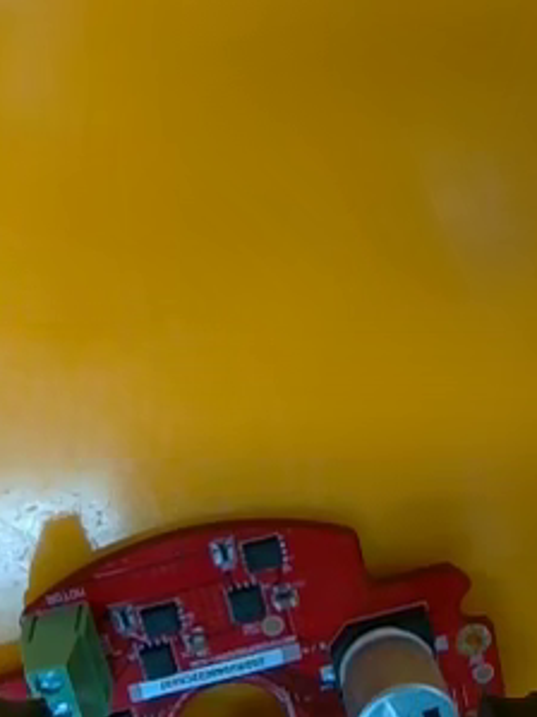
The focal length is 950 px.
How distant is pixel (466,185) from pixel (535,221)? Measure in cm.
1.2 centimetres
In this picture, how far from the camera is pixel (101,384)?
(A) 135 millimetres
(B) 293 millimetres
A
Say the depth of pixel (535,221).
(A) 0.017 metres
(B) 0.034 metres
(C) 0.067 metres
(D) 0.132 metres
D
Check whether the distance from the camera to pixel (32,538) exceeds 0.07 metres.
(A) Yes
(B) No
A
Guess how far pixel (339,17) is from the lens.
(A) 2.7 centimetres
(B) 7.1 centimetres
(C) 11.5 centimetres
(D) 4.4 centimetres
C
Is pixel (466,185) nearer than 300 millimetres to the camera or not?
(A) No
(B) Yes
B
